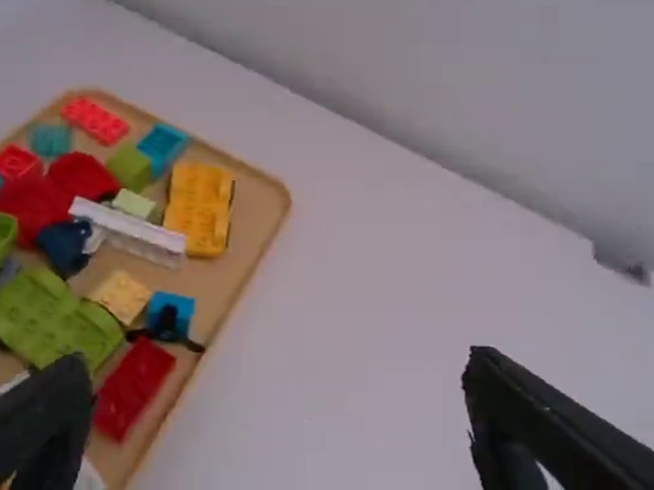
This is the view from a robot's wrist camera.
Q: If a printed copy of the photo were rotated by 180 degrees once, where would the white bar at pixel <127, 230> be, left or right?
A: Right.
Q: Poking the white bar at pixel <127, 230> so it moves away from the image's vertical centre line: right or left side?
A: Right.
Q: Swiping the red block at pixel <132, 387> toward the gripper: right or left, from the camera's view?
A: Right.
